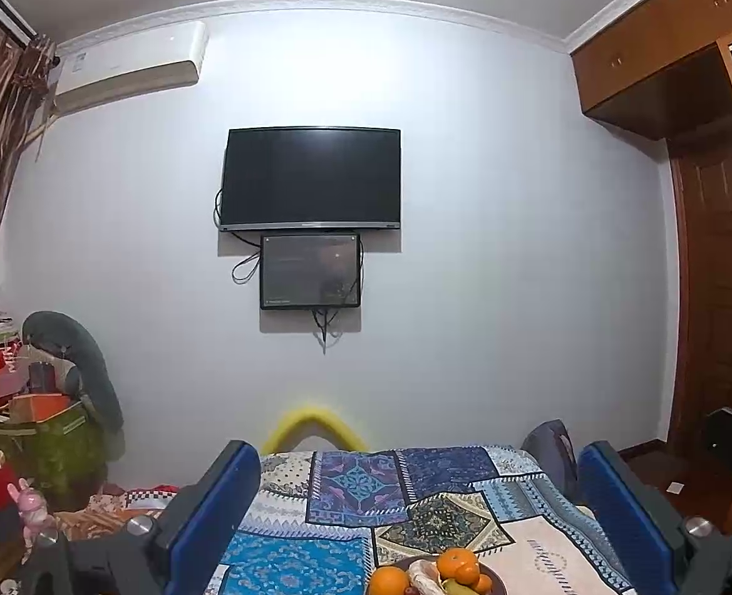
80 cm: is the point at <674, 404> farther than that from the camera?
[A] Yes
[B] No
[A]
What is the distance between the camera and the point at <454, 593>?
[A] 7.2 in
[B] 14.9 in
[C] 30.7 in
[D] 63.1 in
[B]
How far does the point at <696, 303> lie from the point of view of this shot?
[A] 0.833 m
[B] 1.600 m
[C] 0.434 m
[B]
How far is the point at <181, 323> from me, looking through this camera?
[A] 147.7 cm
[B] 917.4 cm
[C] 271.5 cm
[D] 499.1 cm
[A]
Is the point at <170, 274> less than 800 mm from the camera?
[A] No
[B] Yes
[A]
